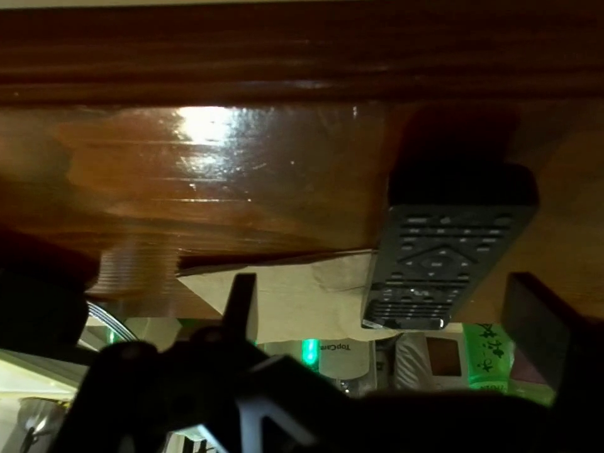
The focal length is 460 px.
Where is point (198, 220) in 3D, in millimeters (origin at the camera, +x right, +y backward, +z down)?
(-54, -240, -3)

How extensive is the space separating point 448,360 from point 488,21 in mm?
2164

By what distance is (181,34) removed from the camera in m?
0.160

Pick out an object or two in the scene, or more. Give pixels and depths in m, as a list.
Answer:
- black remote (433, 264): 0.209 m
- wooden ledge (269, 176): 0.202 m

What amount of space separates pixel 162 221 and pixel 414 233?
132 mm

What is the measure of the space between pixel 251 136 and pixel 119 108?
0.049 meters

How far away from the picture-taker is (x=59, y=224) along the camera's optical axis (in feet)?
0.817

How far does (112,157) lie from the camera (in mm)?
193

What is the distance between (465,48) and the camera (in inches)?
6.05

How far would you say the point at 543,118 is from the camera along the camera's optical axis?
16.4cm

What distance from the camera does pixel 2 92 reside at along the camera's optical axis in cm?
16.6

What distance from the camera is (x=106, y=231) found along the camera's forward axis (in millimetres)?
255

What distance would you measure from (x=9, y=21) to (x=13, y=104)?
0.030 metres

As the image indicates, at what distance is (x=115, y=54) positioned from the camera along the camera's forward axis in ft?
0.531

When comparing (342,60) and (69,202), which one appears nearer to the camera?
(342,60)

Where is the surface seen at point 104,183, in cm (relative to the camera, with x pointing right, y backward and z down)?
(-9.0, -21.1, -2.0)

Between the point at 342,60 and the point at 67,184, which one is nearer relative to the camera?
the point at 342,60

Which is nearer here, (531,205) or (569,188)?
(531,205)
